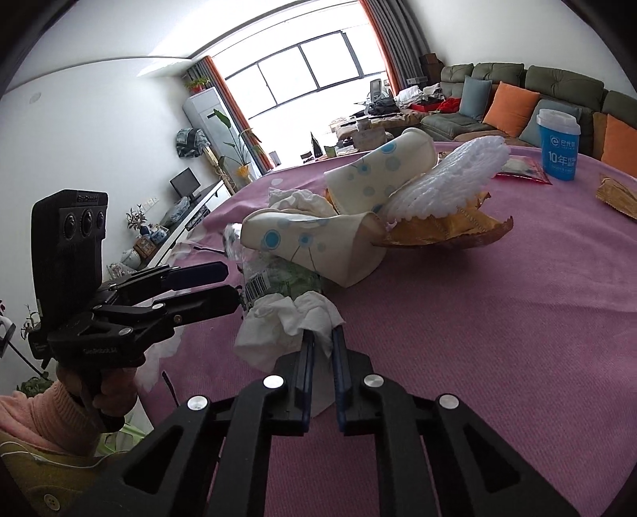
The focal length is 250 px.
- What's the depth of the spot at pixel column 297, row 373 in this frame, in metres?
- I'd estimate 0.083 metres.
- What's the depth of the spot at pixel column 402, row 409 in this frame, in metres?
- I'd estimate 0.061 metres.
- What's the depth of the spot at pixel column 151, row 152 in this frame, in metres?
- I'd estimate 1.959 metres.
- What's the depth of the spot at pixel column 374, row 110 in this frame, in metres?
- I'd estimate 2.368 metres.
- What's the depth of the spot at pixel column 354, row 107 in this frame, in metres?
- I'd estimate 3.139 metres.
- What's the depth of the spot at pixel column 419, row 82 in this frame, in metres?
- I'd estimate 2.289 metres.
